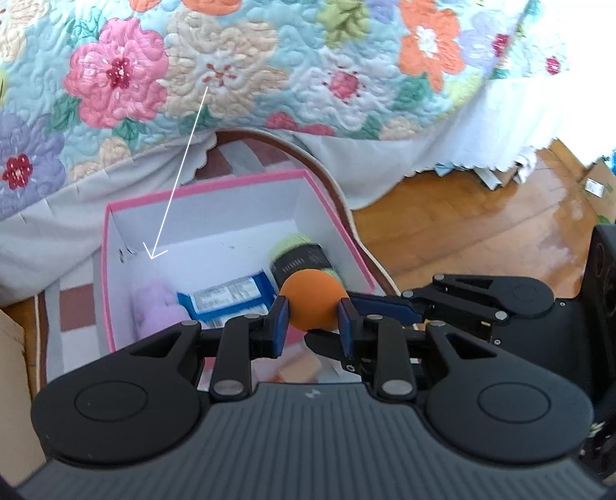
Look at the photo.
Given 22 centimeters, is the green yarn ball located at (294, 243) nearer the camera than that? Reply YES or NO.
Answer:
NO
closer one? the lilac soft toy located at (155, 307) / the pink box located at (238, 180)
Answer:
The lilac soft toy
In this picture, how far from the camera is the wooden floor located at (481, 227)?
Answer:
62.3 centimeters
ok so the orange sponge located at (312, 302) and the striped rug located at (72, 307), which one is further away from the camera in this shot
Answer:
The striped rug
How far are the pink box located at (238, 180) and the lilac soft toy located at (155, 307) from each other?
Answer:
19.7 centimeters
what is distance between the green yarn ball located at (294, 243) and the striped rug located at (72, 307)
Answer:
34.4 centimeters
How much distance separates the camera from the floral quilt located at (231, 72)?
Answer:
28.9 centimeters
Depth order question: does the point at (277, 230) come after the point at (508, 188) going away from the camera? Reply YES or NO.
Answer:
NO
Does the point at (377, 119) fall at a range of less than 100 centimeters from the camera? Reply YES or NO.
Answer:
YES
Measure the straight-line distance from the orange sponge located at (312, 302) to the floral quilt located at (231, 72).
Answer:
28.1 centimeters
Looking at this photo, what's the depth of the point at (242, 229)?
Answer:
45.4 centimeters
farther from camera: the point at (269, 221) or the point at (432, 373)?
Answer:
The point at (269, 221)
